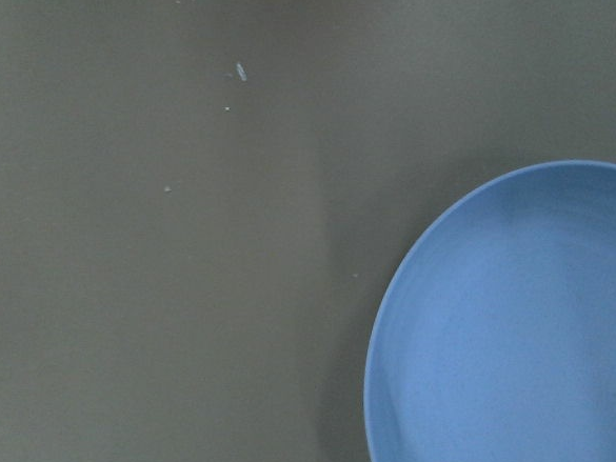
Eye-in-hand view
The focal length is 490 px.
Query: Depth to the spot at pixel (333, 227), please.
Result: around 26.1 centimetres
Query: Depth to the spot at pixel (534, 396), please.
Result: around 25.4 centimetres
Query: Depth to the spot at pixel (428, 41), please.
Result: around 27.5 centimetres
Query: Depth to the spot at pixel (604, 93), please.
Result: around 28.8 centimetres
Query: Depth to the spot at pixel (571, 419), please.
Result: around 25.5 centimetres
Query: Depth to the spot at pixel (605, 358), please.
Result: around 25.9 centimetres
